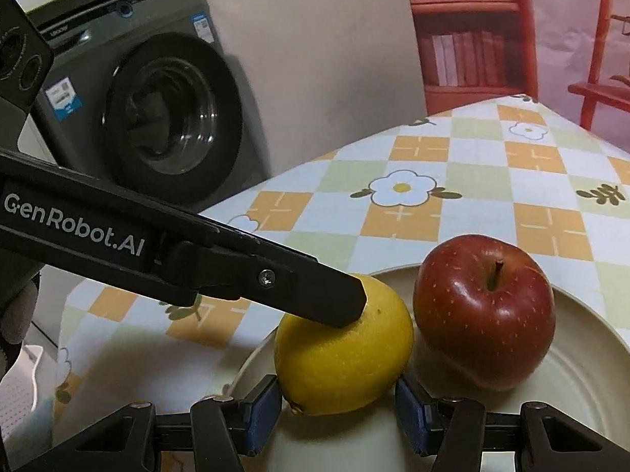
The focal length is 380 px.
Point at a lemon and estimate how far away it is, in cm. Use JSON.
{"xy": [329, 371], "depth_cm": 12.6}
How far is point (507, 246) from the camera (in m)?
0.152
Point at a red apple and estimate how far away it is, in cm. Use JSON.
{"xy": [481, 297], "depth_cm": 14.0}
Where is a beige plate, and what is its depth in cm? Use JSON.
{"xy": [589, 376], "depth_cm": 14.9}
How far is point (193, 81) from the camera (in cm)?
89.5
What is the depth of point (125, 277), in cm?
7.2
